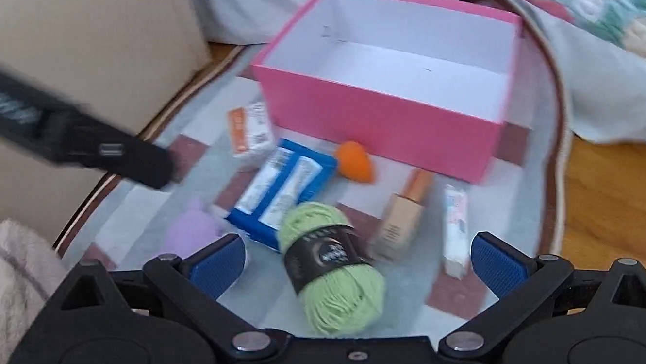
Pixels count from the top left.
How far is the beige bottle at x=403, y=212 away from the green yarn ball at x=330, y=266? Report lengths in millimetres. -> I get 115 mm.
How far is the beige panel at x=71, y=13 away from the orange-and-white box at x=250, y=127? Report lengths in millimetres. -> I get 292 mm.
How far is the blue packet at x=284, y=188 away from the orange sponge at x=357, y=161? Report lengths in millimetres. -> I get 89 mm.
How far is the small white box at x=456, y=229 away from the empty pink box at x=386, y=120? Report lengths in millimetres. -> I get 137 mm.
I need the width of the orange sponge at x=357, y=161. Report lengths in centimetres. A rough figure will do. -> The orange sponge at x=357, y=161: about 4 cm.
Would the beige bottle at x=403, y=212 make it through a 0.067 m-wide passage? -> yes
